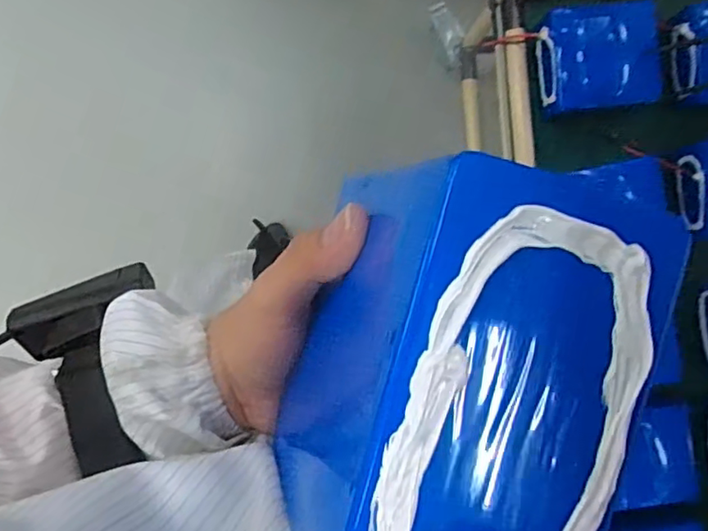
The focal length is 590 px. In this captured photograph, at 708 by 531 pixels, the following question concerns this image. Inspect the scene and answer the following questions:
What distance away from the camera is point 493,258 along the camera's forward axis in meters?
0.149

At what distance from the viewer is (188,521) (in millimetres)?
230

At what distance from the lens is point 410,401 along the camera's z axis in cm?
14.9

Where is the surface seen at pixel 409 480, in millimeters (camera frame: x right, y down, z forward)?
(14, 54, 152)

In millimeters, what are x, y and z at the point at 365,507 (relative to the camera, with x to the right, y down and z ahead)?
(3, 61, 151)

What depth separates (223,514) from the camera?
23.7 cm

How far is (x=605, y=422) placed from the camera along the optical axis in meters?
0.163

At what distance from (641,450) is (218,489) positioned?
0.754 metres

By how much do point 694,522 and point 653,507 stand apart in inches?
2.79

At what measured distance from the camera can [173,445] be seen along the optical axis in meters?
0.267

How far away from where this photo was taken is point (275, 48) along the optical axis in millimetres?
1399

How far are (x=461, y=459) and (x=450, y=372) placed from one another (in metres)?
0.025

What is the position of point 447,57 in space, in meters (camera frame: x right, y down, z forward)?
(0.187, -0.414, 1.181)

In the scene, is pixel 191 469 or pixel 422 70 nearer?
pixel 191 469

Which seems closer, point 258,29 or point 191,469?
point 191,469

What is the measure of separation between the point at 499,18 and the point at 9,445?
83.2 cm

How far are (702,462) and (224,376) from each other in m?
0.892

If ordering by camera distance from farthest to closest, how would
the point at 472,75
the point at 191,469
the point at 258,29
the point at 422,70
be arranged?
the point at 258,29, the point at 422,70, the point at 472,75, the point at 191,469

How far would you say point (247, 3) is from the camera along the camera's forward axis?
1376 mm

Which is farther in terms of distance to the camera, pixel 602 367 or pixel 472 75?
pixel 472 75

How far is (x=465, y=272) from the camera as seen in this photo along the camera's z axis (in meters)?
0.149

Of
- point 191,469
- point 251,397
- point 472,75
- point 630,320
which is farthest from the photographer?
point 472,75

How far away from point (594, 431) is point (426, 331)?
5.7 centimetres
